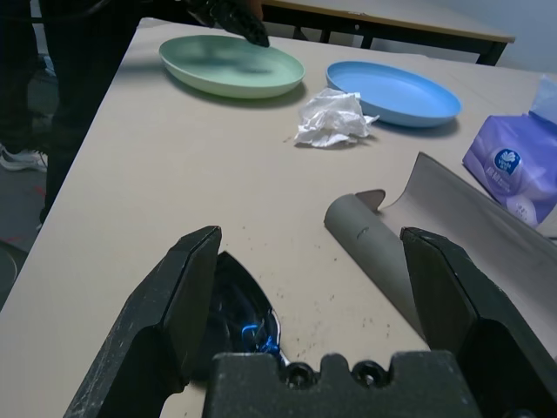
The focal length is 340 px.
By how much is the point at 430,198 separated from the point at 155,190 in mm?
210

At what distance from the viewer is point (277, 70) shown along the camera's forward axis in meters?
0.50

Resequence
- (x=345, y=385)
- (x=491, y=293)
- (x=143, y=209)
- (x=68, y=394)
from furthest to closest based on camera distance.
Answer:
(x=143, y=209)
(x=68, y=394)
(x=491, y=293)
(x=345, y=385)

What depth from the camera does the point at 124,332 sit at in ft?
0.24

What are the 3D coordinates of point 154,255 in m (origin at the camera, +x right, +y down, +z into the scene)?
(-0.072, 0.029, 0.206)

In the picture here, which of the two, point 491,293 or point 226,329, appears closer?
point 491,293

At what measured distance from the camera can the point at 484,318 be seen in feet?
0.25

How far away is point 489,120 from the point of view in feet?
1.13

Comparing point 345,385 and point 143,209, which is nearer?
point 345,385

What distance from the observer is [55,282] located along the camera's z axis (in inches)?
7.03

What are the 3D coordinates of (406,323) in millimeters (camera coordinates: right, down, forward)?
(79, 69, 204)

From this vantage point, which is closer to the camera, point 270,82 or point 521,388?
point 521,388

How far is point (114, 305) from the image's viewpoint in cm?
17.6

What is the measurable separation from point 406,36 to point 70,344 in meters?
1.38

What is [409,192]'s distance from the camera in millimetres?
283

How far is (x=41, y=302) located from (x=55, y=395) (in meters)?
0.05

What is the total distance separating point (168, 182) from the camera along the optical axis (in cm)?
26.1

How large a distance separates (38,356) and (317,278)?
0.491 feet

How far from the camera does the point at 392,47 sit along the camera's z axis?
5.191 ft

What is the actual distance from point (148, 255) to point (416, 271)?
15.5 cm

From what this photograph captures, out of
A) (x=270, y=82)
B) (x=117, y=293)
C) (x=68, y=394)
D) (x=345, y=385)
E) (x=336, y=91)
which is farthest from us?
(x=270, y=82)

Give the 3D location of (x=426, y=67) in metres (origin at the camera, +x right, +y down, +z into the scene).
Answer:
(0.311, -0.286, 0.695)

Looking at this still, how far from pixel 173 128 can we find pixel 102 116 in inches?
2.54
